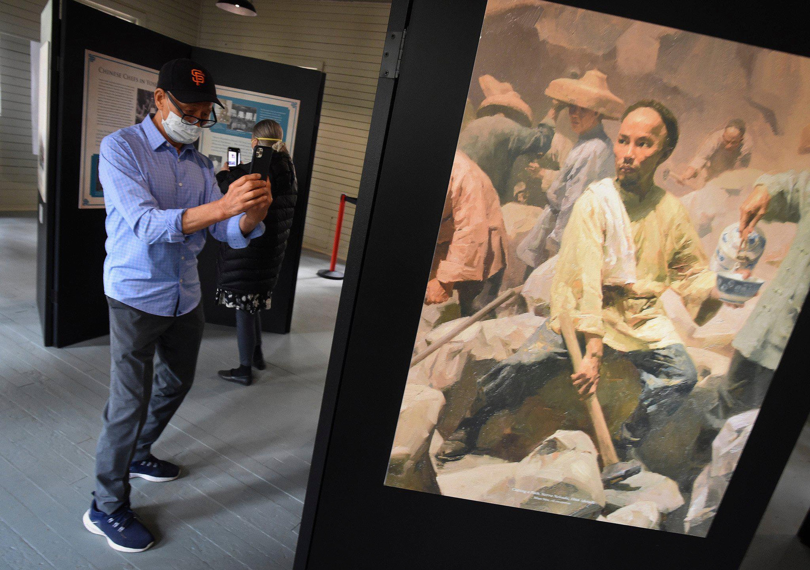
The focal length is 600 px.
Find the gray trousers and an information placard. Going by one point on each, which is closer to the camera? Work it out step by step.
Gray trousers: at (141, 391), depth ≈ 196.0 cm
Information placard: at (109, 112), depth ≈ 331.3 cm
Compare the depths: 196.0 < 331.3
Closer to the camera: gray trousers
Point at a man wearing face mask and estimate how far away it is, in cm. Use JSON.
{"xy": [156, 282], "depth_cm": 195.0}
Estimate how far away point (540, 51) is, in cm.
130.0
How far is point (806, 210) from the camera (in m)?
1.390
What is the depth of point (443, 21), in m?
1.309
